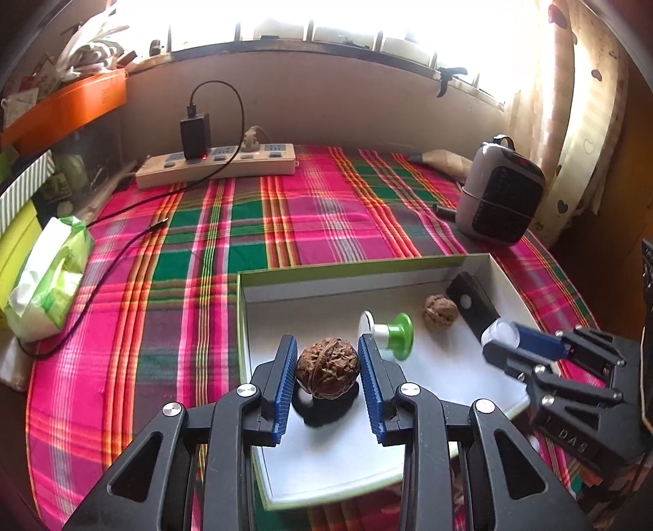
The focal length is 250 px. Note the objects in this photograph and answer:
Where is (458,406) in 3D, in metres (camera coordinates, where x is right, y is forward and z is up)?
(0.046, 0.069, -0.044)

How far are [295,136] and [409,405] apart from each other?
499mm

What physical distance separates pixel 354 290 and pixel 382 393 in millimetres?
133

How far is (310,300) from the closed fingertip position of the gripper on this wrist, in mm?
69

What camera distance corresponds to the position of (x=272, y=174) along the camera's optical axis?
0.33 meters

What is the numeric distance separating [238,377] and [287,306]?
6.6cm

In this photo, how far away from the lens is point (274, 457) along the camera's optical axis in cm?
11.7

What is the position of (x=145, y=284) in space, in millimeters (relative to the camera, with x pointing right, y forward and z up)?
(-163, 185, -6)

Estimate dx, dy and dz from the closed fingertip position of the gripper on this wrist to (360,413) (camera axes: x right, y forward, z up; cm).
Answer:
(2.2, 1.1, -5.2)

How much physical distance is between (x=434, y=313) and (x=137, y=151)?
57.9cm

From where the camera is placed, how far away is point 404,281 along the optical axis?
212mm

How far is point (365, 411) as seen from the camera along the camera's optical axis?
14.4 centimetres

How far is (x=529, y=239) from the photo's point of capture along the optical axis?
1.125 ft

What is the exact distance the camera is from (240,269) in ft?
0.69

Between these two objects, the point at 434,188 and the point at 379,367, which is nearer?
the point at 379,367

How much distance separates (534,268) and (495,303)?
164 millimetres

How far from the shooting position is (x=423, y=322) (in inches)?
7.68

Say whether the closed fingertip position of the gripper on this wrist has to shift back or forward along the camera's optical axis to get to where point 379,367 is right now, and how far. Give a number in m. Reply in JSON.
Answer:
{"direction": "back", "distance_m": 0.041}

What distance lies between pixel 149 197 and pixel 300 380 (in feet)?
1.10

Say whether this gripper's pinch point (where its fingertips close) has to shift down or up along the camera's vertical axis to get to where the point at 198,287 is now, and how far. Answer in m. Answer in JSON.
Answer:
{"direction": "up", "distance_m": 0.026}

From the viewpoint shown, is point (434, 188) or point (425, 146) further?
point (425, 146)

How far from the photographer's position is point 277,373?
8.7cm

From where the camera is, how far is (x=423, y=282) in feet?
0.73

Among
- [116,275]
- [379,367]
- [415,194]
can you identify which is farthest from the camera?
[415,194]

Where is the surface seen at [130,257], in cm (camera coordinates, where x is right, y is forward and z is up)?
(-20.1, 20.1, 2.0)

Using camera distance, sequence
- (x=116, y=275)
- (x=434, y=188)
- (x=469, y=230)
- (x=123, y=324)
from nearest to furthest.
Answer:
(x=123, y=324) < (x=116, y=275) < (x=469, y=230) < (x=434, y=188)

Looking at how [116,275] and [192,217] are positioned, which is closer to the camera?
[116,275]
